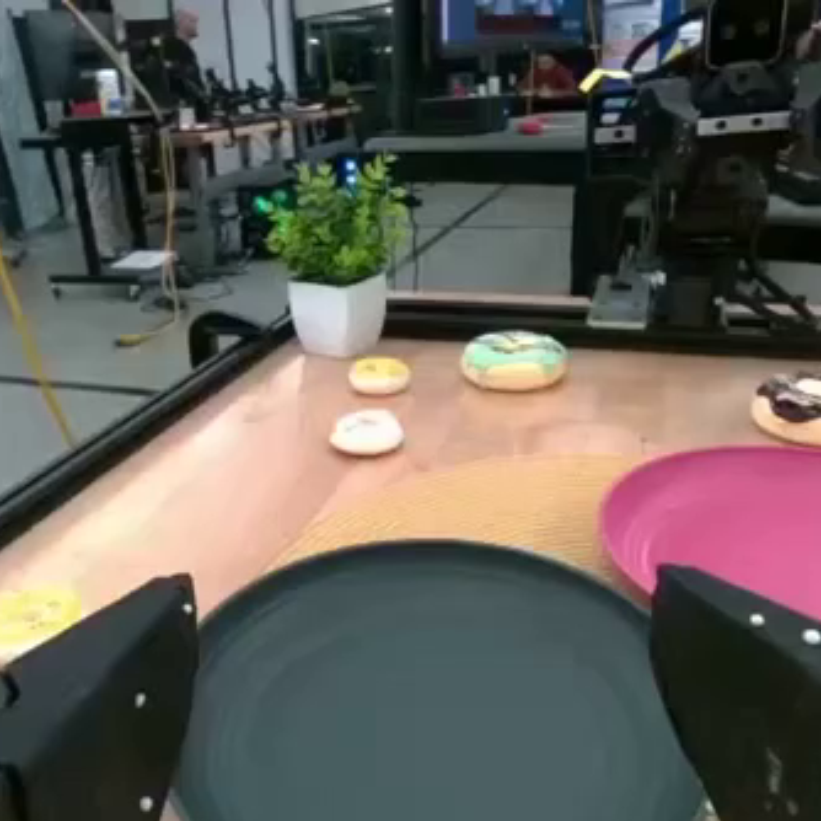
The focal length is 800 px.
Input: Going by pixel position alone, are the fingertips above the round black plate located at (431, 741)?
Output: Yes.
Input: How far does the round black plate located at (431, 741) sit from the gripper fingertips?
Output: ~20.2 centimeters.
